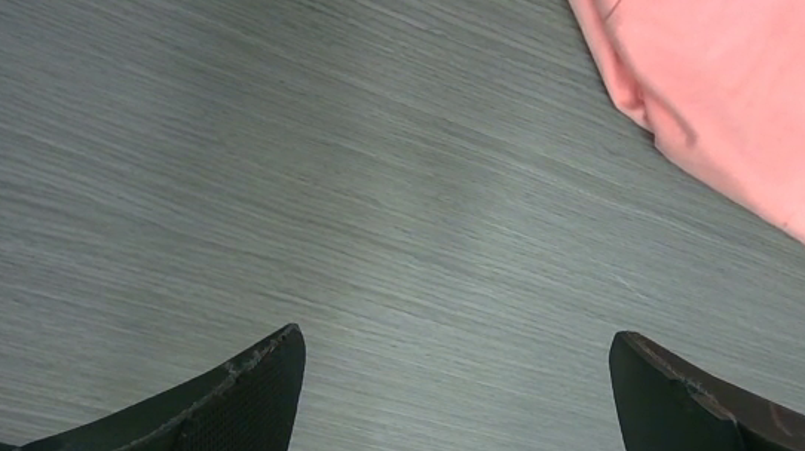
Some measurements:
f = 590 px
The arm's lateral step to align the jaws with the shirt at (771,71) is 6.3 in to the right.
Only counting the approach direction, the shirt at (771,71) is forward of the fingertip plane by 7.4 in.
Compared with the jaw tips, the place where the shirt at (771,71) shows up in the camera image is higher.
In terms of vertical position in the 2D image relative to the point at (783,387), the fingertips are further up.
